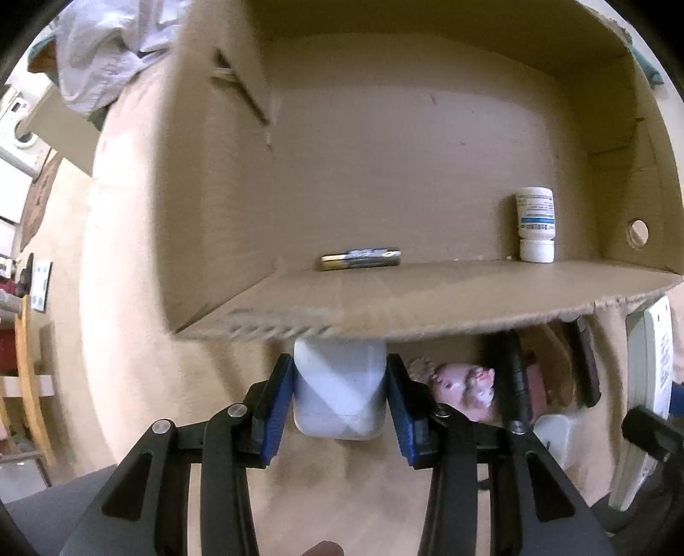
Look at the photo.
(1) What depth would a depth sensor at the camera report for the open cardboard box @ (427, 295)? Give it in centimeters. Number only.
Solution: 7.7
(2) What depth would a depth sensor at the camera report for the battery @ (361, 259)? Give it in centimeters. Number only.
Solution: 14.1
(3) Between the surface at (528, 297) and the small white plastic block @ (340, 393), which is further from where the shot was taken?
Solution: small white plastic block @ (340, 393)
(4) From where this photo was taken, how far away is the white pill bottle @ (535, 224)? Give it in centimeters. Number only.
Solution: 12.2
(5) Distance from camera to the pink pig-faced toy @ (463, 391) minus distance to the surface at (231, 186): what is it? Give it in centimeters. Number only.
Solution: 3.2
